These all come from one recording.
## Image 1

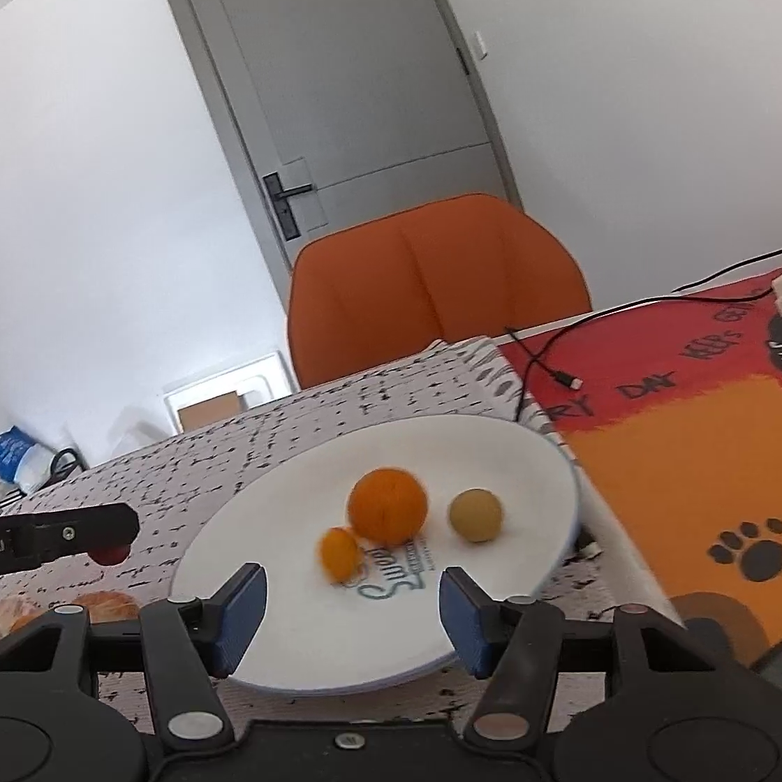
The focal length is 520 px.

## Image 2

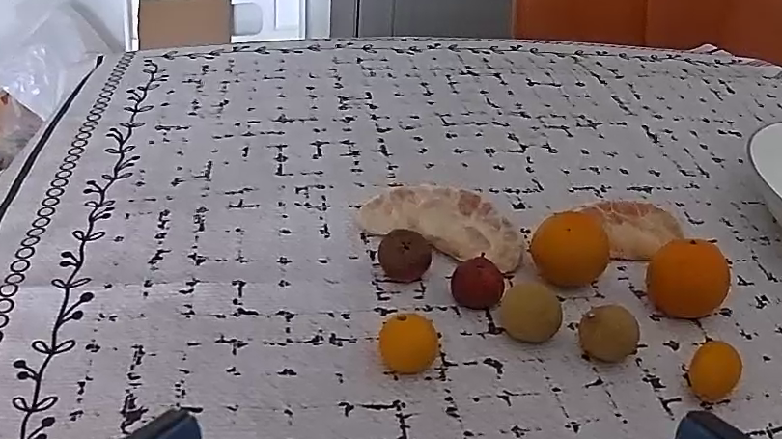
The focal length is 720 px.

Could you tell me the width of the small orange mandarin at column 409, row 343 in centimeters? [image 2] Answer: approx. 2.6 centimeters
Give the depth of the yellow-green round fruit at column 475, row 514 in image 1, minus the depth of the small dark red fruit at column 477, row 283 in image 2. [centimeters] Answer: -8.0 centimeters
